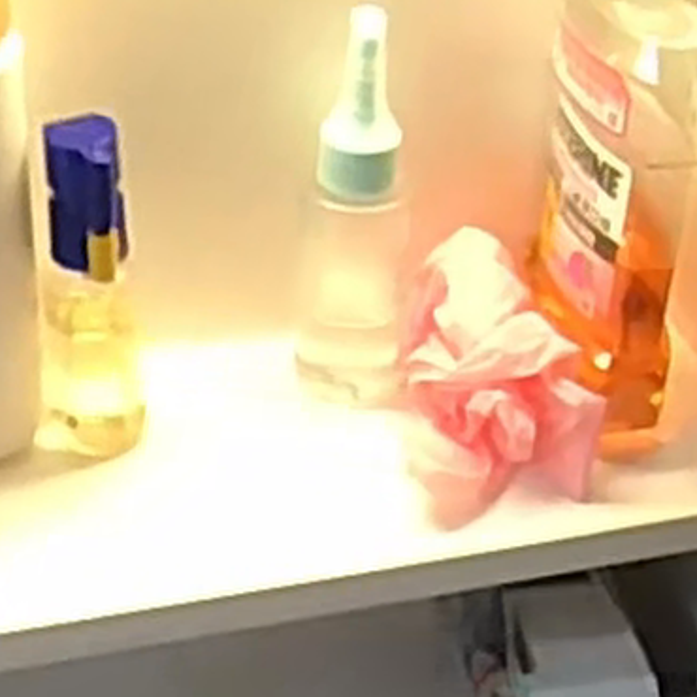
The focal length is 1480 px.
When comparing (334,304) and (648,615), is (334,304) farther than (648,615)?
No

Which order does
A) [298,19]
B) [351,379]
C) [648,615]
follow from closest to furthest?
[298,19], [351,379], [648,615]

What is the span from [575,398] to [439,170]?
0.084 m

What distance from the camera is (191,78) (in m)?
0.429

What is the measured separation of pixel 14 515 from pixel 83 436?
3.4cm

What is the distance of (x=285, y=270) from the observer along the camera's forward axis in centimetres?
45.2

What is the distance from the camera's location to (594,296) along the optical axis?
0.426 m

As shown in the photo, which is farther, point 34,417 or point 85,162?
point 34,417

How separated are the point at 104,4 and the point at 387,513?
0.167 metres

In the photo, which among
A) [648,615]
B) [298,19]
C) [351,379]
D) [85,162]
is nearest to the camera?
[85,162]

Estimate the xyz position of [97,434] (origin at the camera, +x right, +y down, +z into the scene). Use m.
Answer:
(-0.074, 0.025, 0.442)

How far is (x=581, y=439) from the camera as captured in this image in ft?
1.394

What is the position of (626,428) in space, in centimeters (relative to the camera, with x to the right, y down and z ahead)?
(8.7, 2.5, 46.2)

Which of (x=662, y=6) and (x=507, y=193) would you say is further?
(x=507, y=193)

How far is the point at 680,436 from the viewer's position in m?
0.454

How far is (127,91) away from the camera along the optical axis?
0.428 meters

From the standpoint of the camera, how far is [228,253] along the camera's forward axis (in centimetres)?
45.1

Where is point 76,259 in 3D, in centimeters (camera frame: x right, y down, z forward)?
(-7.3, -2.4, 40.3)

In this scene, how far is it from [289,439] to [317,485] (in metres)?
0.021

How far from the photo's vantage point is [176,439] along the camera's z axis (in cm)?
45.0

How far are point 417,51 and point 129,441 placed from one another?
0.473 feet

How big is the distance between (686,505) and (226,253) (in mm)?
157

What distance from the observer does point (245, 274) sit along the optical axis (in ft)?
1.487
